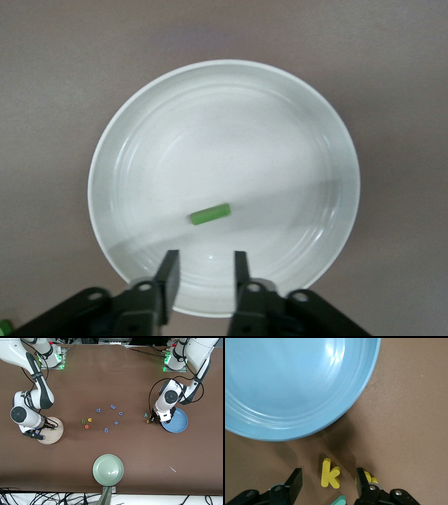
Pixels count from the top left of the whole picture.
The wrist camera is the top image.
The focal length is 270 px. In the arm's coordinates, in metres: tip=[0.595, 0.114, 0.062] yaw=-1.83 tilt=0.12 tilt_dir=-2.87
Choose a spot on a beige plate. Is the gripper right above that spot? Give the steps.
Beige plate: pixel (329, 140)
Spot straight below the gripper: (207, 225)
Offset right in the picture ≈ 0.092 m
Offset up in the picture ≈ 0.070 m
Picture right, in the arm's axes = (cos(yaw), sin(yaw)) = (cos(-1.83), sin(-1.83)) = (-0.256, -0.967)
Picture up, in the arm's axes = (-sin(yaw), cos(yaw)) = (0.967, -0.256)
Move = offset right · picture right + offset up · picture up = 0.092 · (-0.256, -0.967) + 0.070 · (0.967, -0.256) = (0.044, -0.107) m
New position = tip + move = (0.595, 0.114) + (0.044, -0.107) = (0.639, 0.007) m
Distance to move = √(0.044² + (-0.107)²) = 0.116 m
Lined up (within 0.02 m)? 0.116 ≥ 0.02, so no
